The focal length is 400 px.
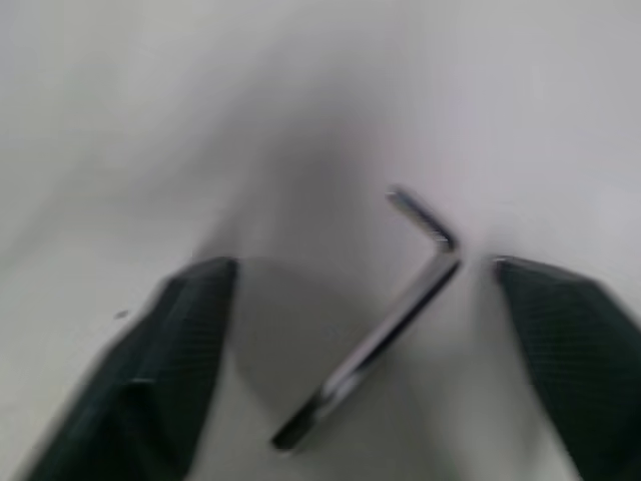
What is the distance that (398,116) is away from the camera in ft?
0.38

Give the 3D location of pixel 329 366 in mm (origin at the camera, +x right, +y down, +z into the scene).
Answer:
(3, 30, 94)

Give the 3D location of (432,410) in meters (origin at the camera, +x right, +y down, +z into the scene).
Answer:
(0.027, 0.039, 0.091)

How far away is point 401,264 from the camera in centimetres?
10.3

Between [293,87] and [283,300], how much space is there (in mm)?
66

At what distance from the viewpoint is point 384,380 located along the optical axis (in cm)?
9.3

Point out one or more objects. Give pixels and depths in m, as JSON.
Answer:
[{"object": "loose hex key", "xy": [387, 327], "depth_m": 0.098}]

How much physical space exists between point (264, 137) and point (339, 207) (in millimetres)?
31

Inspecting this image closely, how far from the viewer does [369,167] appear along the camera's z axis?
0.367 feet

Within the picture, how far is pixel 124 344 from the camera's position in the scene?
0.205 ft

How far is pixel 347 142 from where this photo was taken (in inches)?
4.52

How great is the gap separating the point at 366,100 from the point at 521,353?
80mm

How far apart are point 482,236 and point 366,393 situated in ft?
0.16

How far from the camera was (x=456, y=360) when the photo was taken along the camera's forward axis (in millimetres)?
94

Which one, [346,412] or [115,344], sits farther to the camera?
[346,412]

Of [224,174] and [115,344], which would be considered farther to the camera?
[224,174]

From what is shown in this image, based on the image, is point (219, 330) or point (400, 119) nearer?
point (219, 330)

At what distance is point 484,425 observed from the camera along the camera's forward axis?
0.293 feet
